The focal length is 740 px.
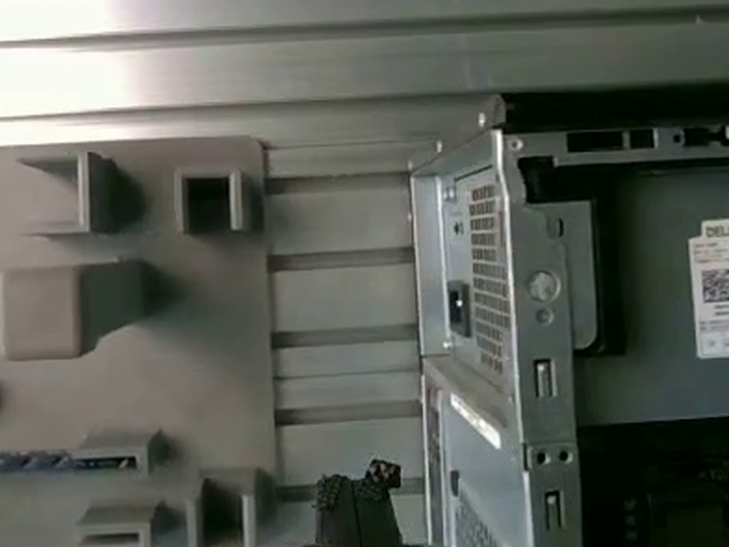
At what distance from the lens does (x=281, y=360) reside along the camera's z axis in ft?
1.25

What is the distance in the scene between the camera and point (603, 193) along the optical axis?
9.00 inches

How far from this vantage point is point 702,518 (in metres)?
0.39

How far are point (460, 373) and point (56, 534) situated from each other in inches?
8.58

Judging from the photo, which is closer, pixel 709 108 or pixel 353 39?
pixel 709 108

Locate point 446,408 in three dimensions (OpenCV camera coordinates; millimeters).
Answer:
(35, 58, 327)

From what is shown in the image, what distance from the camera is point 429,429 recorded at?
37.2 cm

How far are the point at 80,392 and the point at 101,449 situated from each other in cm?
3.6

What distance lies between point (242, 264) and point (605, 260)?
196 mm

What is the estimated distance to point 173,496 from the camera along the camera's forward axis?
371mm

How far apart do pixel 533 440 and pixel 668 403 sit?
0.162 feet

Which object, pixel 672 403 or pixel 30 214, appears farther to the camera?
pixel 30 214

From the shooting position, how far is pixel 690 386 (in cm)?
23.7

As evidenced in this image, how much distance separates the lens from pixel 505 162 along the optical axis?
0.718 feet

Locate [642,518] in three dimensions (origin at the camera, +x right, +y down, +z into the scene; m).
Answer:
(0.137, 0.121, 0.383)

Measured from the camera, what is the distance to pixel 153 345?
36.7 centimetres

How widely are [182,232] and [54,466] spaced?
0.422ft

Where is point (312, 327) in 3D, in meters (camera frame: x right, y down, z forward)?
(-0.027, 0.027, 0.381)

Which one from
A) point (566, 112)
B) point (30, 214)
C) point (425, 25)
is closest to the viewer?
point (566, 112)

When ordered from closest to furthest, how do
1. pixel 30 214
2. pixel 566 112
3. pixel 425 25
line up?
pixel 566 112 → pixel 30 214 → pixel 425 25

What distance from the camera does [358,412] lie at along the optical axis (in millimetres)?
386

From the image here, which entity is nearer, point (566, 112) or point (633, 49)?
point (566, 112)

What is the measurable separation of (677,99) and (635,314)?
2.60 inches
